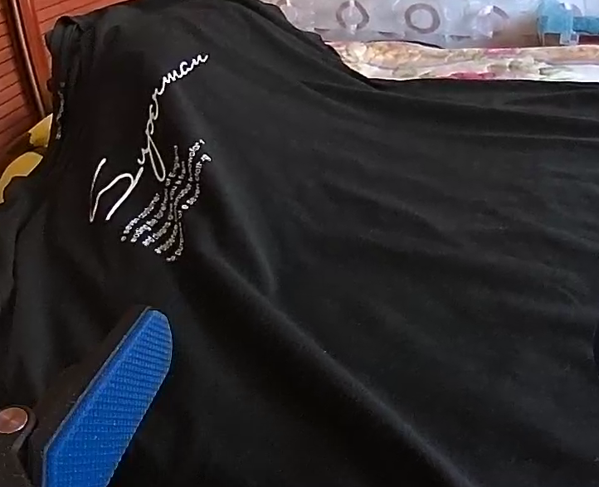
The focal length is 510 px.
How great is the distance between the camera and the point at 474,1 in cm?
190.8

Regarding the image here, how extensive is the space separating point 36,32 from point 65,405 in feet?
3.711

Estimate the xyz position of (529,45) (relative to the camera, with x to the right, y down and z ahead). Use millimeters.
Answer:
(960, -823, 1911)

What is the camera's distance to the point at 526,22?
1.862 m

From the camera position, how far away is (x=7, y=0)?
2.936 feet

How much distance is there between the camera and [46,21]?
97.5 centimetres

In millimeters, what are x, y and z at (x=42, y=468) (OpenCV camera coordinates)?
(-42, 37, 71)

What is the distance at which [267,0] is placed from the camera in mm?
2339

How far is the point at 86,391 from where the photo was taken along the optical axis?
9.0cm

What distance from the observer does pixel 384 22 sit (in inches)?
84.55

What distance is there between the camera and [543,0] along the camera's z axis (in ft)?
5.807

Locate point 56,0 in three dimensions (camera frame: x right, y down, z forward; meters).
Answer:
(-0.566, -0.510, 0.979)

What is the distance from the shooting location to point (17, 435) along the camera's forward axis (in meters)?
0.076
